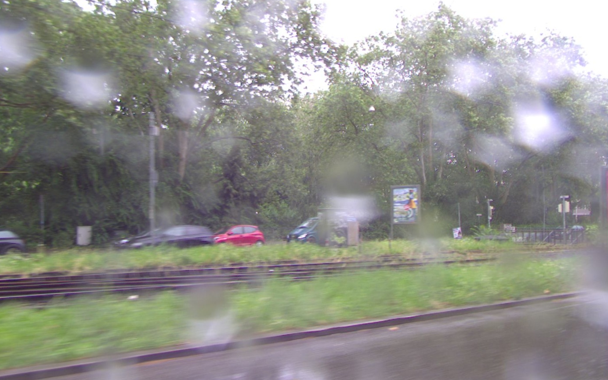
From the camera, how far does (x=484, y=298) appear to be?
784cm

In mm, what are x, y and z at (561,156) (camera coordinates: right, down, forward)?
(33164, -4117, 59586)

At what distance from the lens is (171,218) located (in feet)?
92.7

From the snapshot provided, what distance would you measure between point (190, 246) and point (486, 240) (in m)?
16.8

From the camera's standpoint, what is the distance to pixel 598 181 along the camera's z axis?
1492 centimetres

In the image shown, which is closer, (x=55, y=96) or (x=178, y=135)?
(x=55, y=96)

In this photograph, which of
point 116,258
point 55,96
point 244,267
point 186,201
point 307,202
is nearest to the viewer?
point 116,258

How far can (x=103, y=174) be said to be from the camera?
83.8 feet

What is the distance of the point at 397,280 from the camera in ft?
27.1

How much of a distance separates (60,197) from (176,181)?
7016 millimetres

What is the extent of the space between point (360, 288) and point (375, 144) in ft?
124

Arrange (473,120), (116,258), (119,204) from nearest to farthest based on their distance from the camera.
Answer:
(116,258) < (119,204) < (473,120)

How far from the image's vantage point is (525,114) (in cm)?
4215

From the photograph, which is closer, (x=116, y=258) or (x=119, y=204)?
(x=116, y=258)

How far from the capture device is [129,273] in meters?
11.9

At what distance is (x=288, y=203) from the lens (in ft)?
217

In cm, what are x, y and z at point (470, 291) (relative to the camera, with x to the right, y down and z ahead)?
(293, 173, 791)

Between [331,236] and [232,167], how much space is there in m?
13.5

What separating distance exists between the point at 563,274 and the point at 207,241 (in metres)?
11.1

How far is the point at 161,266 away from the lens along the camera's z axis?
482 inches

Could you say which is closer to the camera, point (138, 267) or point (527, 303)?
point (527, 303)

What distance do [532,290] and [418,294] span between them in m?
3.04

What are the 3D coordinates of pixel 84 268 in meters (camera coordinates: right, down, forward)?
(-6.48, 2.21, 12.13)
